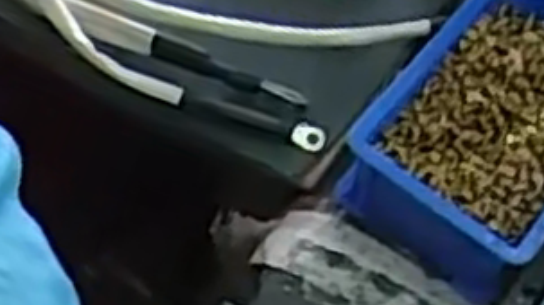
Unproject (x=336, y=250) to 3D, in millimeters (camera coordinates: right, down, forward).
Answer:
(30, 46, 574)

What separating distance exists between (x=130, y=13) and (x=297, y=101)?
9.4 cm

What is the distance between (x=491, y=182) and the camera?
550mm

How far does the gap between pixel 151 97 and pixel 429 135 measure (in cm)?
14.2

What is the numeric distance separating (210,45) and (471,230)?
167 mm

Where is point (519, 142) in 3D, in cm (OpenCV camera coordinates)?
(11.3, -0.4, 55.5)

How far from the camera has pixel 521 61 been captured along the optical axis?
0.588 metres

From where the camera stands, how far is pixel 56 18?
0.620 m

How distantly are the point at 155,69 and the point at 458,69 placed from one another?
0.152 metres

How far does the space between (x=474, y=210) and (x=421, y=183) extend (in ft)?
0.093

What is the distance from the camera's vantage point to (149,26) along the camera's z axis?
24.20 inches

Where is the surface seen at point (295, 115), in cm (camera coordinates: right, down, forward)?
(1.2, -1.8, 60.9)

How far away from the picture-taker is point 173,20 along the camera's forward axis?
610mm

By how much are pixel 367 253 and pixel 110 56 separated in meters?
0.165

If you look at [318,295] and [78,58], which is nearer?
[318,295]

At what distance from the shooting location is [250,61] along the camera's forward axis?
61.8cm

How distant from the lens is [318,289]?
1.848ft

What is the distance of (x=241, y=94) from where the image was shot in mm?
616

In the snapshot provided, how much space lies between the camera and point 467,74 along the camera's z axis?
0.578 m
